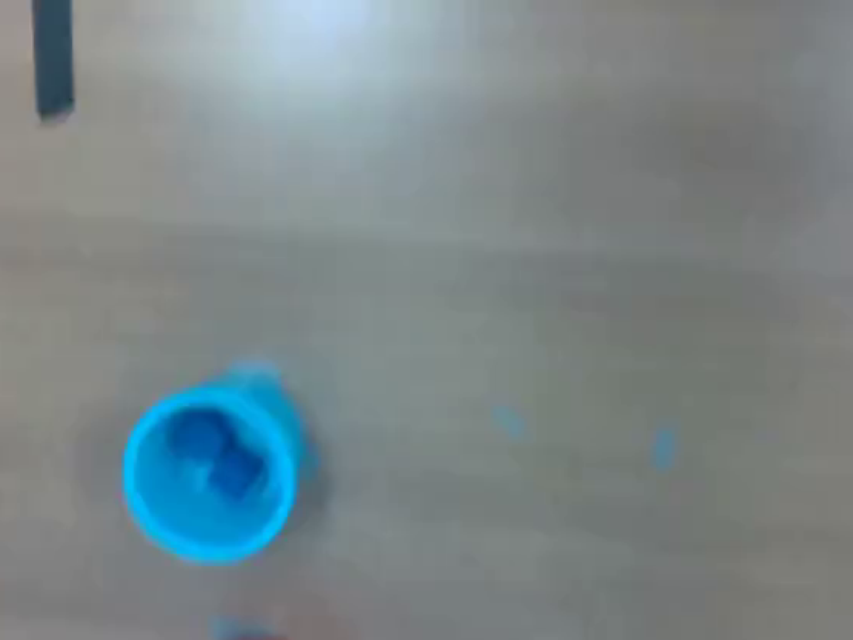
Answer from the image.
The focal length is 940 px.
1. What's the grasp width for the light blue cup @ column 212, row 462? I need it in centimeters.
10.8 centimetres
